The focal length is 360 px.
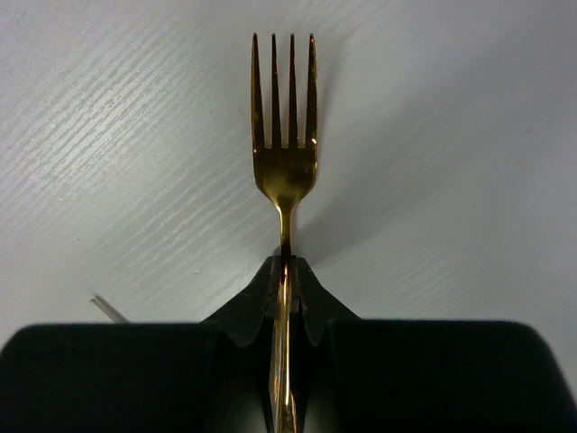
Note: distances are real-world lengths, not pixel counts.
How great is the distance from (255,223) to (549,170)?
115 millimetres

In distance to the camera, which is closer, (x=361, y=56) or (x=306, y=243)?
(x=361, y=56)

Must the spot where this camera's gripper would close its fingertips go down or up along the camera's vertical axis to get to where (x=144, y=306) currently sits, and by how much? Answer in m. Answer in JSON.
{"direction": "down", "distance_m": 0.020}

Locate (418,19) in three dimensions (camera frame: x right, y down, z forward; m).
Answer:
(0.043, -0.063, 0.114)

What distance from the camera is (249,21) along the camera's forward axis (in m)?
0.114

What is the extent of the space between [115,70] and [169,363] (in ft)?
0.377

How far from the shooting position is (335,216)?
0.141m

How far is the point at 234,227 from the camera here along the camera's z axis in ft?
0.469

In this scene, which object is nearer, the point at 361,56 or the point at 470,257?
the point at 361,56

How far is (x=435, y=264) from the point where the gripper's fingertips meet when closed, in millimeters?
64

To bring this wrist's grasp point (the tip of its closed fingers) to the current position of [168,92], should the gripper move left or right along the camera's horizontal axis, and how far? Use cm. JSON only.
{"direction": "left", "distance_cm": 4.1}

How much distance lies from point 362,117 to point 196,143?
0.200 feet

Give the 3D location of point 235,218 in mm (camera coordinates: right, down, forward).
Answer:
(-20, 2, 141)

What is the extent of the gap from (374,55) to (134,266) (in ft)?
0.408

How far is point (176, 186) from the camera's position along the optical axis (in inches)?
5.36

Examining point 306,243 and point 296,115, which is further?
point 306,243

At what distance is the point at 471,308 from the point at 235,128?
5.07 inches

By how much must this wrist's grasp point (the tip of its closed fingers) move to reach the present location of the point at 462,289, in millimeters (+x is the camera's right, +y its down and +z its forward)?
(78, 12, 5)

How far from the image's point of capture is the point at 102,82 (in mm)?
121

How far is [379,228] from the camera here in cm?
14.3

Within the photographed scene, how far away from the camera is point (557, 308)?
0.520ft

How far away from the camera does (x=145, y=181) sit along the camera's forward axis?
0.444ft

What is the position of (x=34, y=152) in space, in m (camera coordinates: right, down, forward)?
(-0.093, -0.023, 0.131)

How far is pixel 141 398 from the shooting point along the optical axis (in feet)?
0.101

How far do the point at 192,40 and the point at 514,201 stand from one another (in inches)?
5.26
